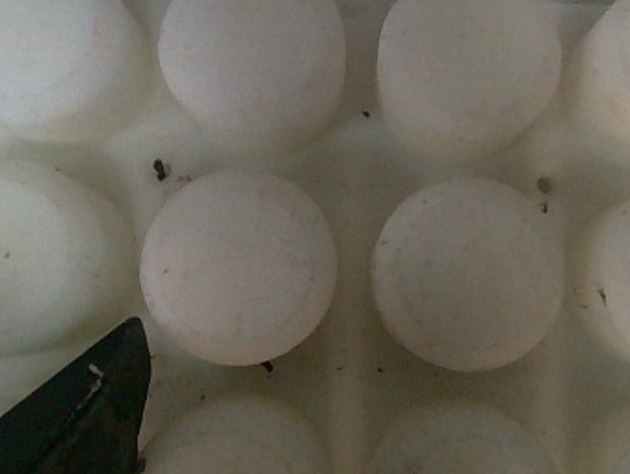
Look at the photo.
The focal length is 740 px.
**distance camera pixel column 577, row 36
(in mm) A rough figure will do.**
Depth: 113 millimetres.

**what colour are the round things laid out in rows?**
white or off-white

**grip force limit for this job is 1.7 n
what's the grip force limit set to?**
the grip force limit is 1.7 n.

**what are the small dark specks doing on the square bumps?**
the bumps are round, not square

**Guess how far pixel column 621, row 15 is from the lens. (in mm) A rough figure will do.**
About 101 millimetres from the camera.

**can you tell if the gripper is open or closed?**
can't tell, only one dark tip shows

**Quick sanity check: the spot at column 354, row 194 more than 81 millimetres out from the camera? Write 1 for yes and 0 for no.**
1

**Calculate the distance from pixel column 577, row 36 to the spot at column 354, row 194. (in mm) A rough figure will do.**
Around 44 millimetres, point to point.

